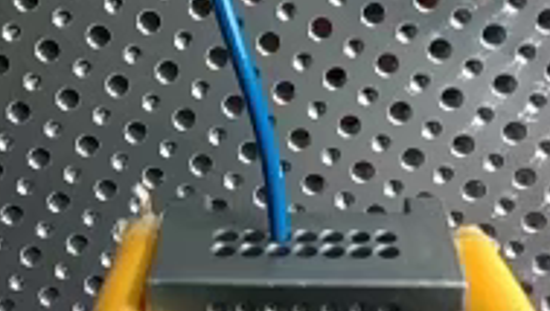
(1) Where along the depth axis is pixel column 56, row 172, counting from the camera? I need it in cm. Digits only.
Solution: 34.8
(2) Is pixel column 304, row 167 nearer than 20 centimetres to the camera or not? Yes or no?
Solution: no
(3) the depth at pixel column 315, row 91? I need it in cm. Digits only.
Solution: 33.0
